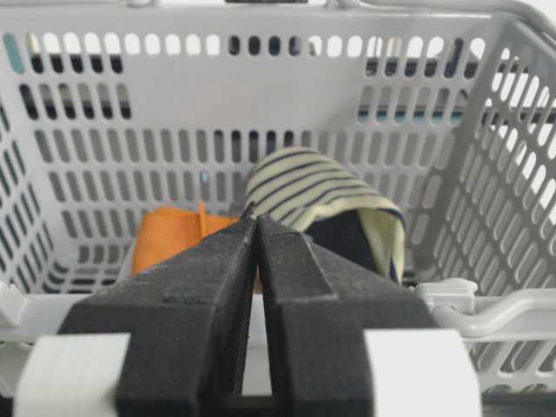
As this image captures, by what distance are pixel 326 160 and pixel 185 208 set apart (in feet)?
0.497

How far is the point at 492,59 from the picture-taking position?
0.440 meters

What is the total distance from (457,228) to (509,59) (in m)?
0.160

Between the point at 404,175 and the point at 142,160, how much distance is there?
24.4cm

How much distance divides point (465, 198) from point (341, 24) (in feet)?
0.623

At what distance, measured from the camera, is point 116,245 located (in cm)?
56.7

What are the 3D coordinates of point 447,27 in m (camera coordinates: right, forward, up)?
(0.140, 0.429, 0.138)

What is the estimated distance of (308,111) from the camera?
47.5 cm

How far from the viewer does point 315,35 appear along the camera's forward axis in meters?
0.435

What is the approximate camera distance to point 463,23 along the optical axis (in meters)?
0.427

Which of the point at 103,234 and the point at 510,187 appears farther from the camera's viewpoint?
the point at 103,234

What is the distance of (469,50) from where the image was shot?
1.474ft

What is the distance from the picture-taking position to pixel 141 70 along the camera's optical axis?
450 millimetres

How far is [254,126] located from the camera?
0.483 metres

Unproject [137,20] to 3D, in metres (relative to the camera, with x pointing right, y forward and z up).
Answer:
(-0.099, 0.421, 0.141)

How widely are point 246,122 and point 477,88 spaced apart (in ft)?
0.645

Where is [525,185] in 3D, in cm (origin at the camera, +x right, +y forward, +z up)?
(18.2, 39.1, 1.4)

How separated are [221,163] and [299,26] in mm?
143

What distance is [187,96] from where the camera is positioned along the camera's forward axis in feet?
1.525
